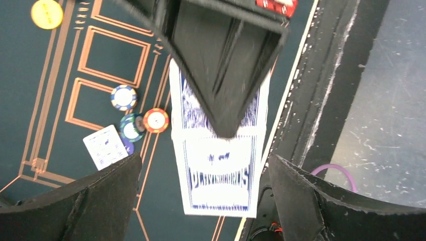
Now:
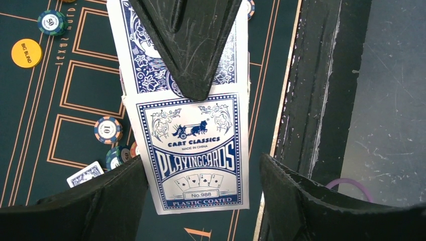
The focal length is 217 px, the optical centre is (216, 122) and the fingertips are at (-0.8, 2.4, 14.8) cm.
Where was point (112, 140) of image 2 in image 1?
[127, 108]
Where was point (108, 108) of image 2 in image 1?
[124, 77]
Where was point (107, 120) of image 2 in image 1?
[123, 88]
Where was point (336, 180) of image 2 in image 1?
[326, 165]
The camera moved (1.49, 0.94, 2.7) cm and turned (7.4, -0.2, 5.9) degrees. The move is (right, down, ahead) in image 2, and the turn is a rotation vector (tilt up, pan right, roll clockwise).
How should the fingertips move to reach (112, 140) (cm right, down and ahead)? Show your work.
Same point in image 1: (127, 108)
Lens distortion: small, but there's too little parallax to triangulate reliably
Depth by eye ~ 32.5 cm
Right of the camera ~ -15.8 cm
Down from the camera ~ 2.8 cm
From the fingertips = (right, down, depth) - fingertips = (-15.8, 2.8, 32.5) - (-0.8, 2.4, 14.8) = (-15.0, 0.4, 17.7) cm
Between the fingers? no
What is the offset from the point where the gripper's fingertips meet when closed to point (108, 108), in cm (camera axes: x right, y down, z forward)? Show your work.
Same point in image 1: (124, 77)
Lens distortion: small
Without the rotation = (124, 77) rotated by (-7.4, 0.2, -5.9) degrees = (124, 115)
Disparity in x = 124 - 108 = 16 px
Pixels from centre = 124 - 216 = -92 px
Depth = (focal length * move right - pixels from centre * move ahead) / disparity = (217 * 1.49 - (-92) * 2.7) / 16 = (323.33 - (-248.4)) / 16 = 571.73 / 16 = 35.7 cm
Right of the camera ~ -18.0 cm
Down from the camera ~ -2.3 cm
From the fingertips = (right, down, depth) - fingertips = (-18.0, -2.3, 35.7) - (-0.8, 2.4, 14.8) = (-17.2, -4.7, 20.9) cm
Between the fingers? no
